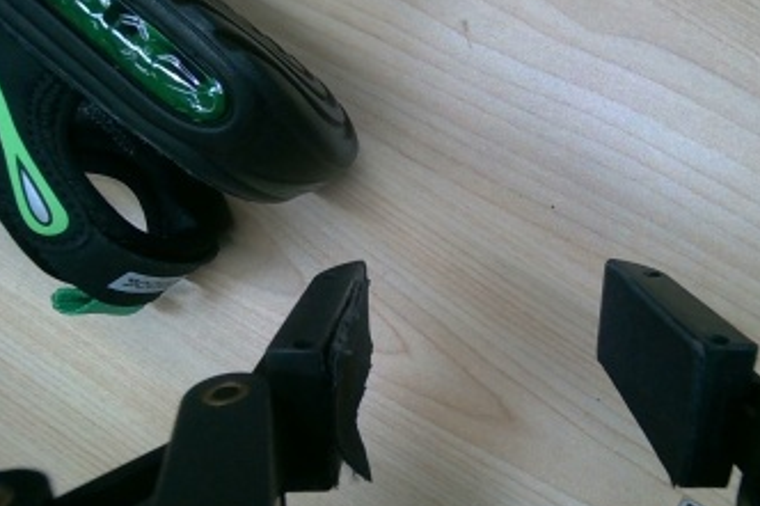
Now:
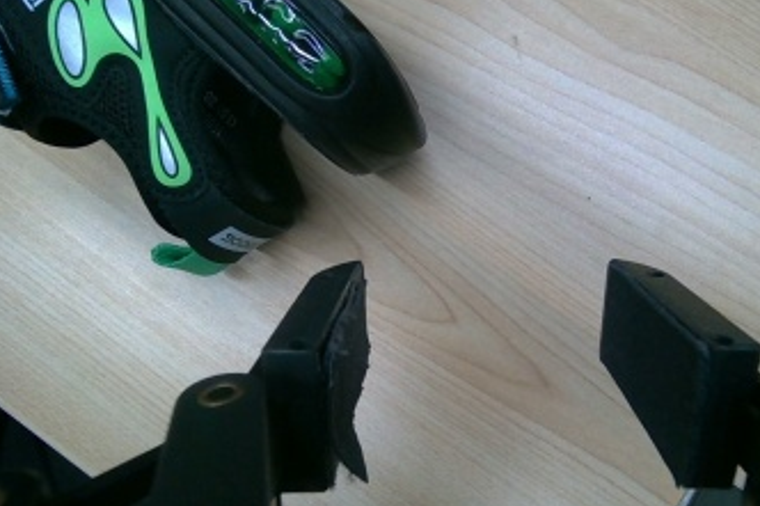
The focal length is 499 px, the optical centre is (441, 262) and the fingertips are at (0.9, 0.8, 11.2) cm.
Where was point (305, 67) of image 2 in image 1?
[177, 95]
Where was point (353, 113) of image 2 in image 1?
[244, 145]
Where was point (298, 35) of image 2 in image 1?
[163, 57]
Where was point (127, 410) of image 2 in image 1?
[62, 461]
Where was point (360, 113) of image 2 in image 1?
[253, 144]
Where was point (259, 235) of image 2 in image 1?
[169, 275]
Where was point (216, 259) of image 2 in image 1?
[125, 304]
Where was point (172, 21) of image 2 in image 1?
[17, 42]
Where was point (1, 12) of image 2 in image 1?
out of view
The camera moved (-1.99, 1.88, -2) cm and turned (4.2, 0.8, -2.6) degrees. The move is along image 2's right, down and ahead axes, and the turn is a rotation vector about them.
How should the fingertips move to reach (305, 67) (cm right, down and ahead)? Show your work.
Same point in image 1: (177, 95)
Lens distortion: small
Corrected for the turn = (177, 95) rotated by (-4.2, -0.8, 2.6) degrees = (181, 122)
Shift in x = 181 − 305 = -124 px
Pixels from centre = 181 − 441 = -260 px
Depth = (focal length × move right − pixels from centre × move ahead) / shift = (499 × (-1.99) − (-260) × (-2)) / (-124) = (-993.01 − 520) / (-124) = -1513.01 / (-124) = 12.2 cm
Right of the camera = (x − centre x) × depth / focal length = (305 − 441) × 12.2 / 499 = -3.3 cm
Down from the camera = (y − centre y) × depth / focal length = (67 − 262) × 12.2 / 499 = -4.8 cm
Offset = (right, down, depth) − fingertips = (-3.3, -4.8, 12.2) − (0.9, 0.8, 11.2) = (-4.2, -5.6, 1.0) cm
Between the fingers? no
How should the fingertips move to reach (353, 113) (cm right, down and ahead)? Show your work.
Same point in image 1: (244, 145)
Lens distortion: small
Corrected for the turn = (244, 145) rotated by (-4.2, -0.8, 2.6) degrees = (244, 174)
Shift in x = 244 − 353 = -109 px
Pixels from centre = 244 − 441 = -197 px
Depth = (focal length × move right − pixels from centre × move ahead) / shift = (499 × (-1.99) − (-197) × (-2)) / (-109) = (-993.01 − 394) / (-109) = -1387.01 / (-109) = 12.7 cm
Right of the camera = (x − centre x) × depth / focal length = (353 − 441) × 12.7 / 499 = -2.2 cm
Down from the camera = (y − centre y) × depth / focal length = (113 − 262) × 12.7 / 499 = -3.8 cm
Offset = (right, down, depth) − fingertips = (-2.2, -3.8, 12.7) − (0.9, 0.8, 11.2) = (-3.1, -4.6, 1.5) cm
Between the fingers? no
